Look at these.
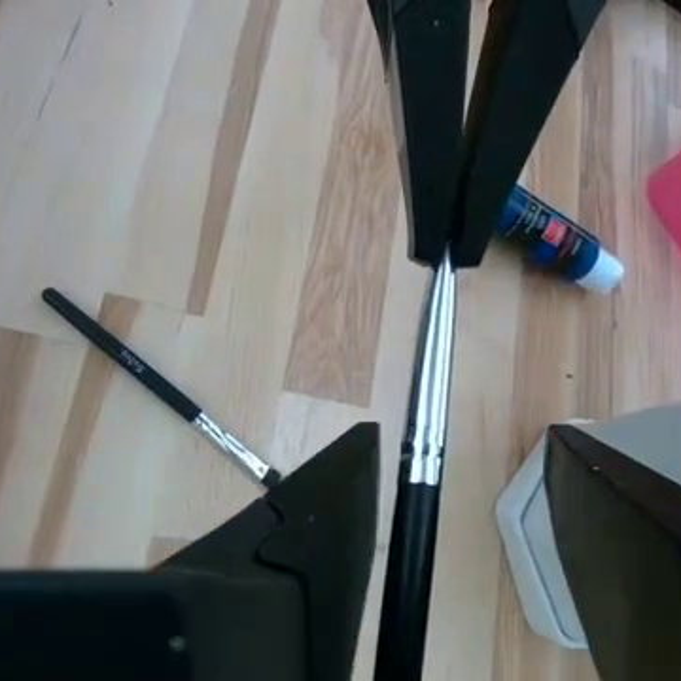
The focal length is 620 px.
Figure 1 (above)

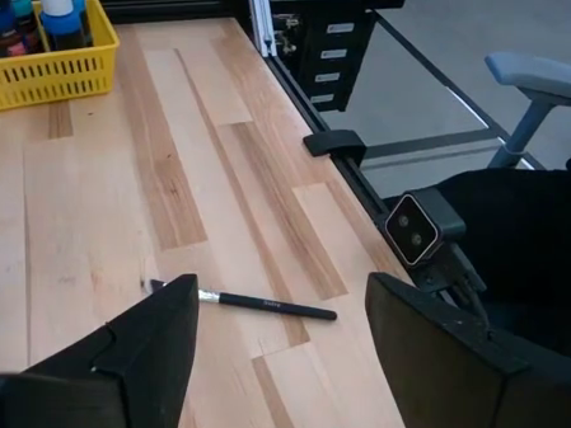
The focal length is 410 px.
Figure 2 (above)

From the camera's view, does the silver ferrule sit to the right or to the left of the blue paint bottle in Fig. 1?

Left

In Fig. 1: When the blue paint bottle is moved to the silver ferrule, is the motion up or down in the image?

Down

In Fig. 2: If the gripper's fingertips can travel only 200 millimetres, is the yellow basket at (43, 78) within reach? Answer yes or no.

No

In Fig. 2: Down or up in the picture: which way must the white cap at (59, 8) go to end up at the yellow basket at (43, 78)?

Down

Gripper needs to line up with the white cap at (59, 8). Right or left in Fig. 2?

Left

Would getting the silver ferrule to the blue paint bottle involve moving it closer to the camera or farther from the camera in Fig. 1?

Farther

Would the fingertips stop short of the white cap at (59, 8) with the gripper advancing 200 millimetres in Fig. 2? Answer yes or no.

Yes

